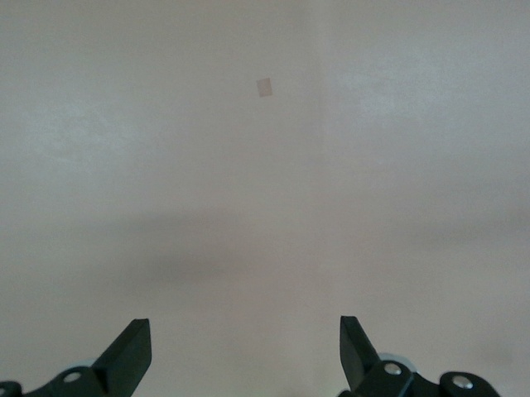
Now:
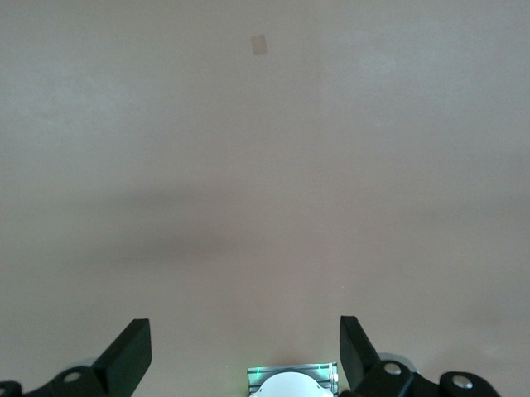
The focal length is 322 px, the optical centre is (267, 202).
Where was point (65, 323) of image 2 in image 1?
[66, 359]
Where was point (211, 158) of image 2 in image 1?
[217, 194]
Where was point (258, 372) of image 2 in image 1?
out of view
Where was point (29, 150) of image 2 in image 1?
[42, 186]
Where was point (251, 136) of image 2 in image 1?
[256, 173]
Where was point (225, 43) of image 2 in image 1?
[232, 86]
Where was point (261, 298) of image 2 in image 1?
[265, 334]
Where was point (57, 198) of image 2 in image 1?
[66, 232]
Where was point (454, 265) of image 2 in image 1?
[459, 299]
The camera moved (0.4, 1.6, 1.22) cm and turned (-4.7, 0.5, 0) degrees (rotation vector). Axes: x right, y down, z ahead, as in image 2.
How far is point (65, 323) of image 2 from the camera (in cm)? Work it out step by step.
In image 1: (66, 359)
Lens distortion: small
Without the rotation = (66, 359) rotated by (4.7, -0.5, 0) degrees = (69, 328)
Shift in y = 328 - 323 = 5 px, too small to triangulate
Estimated depth ≈ 67.1 cm
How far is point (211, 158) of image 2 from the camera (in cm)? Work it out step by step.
In image 1: (217, 194)
Lens distortion: small
Without the rotation = (217, 194) rotated by (4.7, -0.5, 0) degrees = (214, 167)
Shift in y = 167 - 158 = 9 px, too small to triangulate
Estimated depth ≈ 57.6 cm
